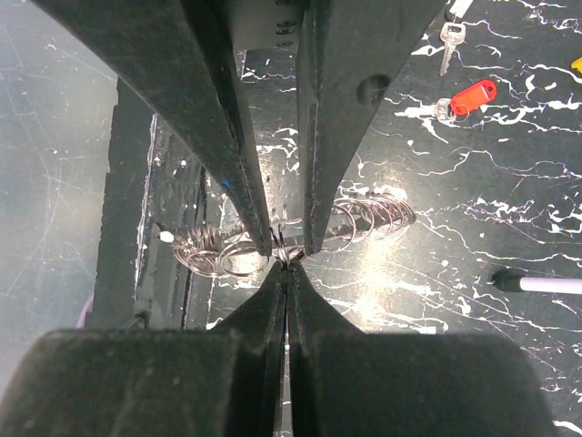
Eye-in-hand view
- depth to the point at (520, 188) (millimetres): 375
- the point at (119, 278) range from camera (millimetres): 441
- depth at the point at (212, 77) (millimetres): 70
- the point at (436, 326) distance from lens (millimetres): 397
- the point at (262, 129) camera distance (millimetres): 405
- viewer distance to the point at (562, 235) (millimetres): 373
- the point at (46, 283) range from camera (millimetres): 456
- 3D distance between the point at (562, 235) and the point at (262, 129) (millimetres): 343
